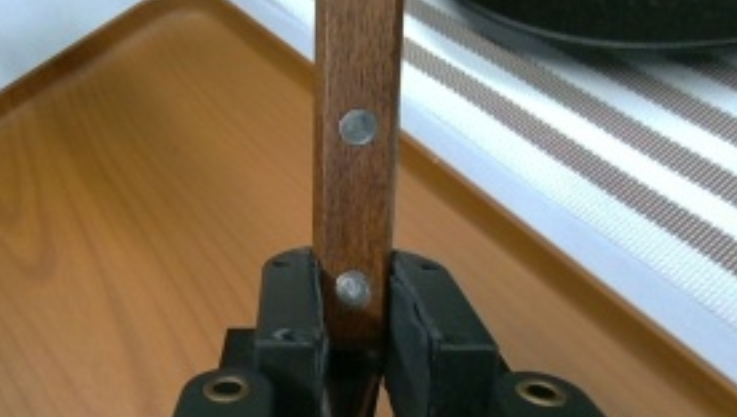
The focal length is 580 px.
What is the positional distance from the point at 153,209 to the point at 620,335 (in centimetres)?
17.6

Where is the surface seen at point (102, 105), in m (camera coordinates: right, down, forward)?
(-0.130, -0.051, 0.274)

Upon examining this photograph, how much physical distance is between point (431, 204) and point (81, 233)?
0.471 ft

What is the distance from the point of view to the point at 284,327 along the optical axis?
0.236 ft

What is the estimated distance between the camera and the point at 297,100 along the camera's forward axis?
0.258 metres

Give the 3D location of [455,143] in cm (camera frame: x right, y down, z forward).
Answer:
(3.4, -2.6, 24.0)

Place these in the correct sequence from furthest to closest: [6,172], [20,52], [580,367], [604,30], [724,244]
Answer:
[20,52] > [6,172] > [604,30] > [724,244] > [580,367]

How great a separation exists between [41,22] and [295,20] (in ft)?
0.524

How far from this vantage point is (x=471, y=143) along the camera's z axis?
239mm

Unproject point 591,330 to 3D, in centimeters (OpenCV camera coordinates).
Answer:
(6.8, 3.8, 18.5)

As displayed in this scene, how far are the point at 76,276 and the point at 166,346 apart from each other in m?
0.055

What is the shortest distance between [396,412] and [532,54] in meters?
0.213

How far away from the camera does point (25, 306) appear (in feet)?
0.698

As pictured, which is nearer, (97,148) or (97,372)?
(97,372)

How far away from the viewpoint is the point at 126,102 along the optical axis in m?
0.273

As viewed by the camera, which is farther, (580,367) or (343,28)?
(580,367)

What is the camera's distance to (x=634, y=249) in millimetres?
205

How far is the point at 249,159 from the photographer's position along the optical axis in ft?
0.796

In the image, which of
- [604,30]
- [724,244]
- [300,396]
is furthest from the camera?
[604,30]

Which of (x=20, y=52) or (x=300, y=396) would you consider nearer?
(x=300, y=396)

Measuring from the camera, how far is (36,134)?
0.882 ft

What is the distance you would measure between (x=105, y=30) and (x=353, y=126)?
26.3 cm

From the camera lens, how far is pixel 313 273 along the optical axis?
0.281ft
